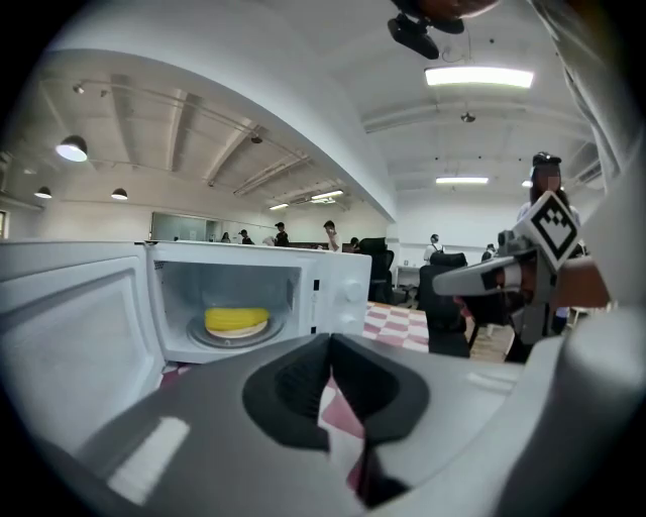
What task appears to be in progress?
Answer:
Placing or retrieving food using a microwave.
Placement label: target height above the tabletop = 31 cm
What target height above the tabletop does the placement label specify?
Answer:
The placement label specifies a target height of 31 cm above the tabletop.
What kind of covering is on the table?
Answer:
The table has a pink and white checkered covering.
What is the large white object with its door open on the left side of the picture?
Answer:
It is a microwave oven.
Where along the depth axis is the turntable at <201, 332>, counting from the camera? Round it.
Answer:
1 foot
